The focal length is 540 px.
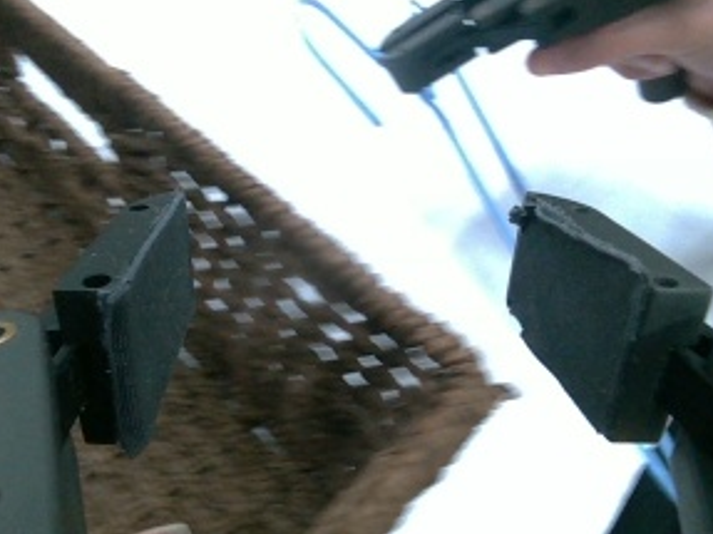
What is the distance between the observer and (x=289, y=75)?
373mm

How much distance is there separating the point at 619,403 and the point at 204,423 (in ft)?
0.56

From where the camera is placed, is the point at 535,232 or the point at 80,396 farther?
the point at 535,232

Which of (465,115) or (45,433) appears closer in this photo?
(45,433)

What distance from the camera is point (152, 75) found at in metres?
0.34

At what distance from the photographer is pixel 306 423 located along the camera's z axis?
19.2cm

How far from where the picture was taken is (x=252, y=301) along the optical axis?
173 millimetres

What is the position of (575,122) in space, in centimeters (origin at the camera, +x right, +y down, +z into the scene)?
(15.9, -10.5, 40.8)

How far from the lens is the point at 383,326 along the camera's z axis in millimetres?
133

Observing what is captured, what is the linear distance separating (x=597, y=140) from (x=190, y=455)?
348 millimetres

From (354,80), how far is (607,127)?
19.1cm

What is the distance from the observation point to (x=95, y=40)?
352mm

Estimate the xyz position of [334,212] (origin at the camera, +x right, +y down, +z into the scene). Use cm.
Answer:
(-1.3, -3.1, 30.5)

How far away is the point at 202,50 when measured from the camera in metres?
0.37

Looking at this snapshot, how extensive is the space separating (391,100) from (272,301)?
25.4 cm

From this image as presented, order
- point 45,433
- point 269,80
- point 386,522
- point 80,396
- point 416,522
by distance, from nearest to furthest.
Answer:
point 45,433, point 80,396, point 386,522, point 416,522, point 269,80

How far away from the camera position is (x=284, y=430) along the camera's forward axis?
0.21 meters

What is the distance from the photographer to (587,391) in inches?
3.65

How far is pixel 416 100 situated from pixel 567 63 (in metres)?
0.17

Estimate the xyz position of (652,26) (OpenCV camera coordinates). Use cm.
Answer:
(11.3, -9.3, 21.7)

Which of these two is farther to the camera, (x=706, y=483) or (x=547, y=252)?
(x=547, y=252)

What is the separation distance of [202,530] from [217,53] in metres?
0.31

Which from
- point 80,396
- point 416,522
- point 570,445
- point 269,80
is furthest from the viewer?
point 269,80
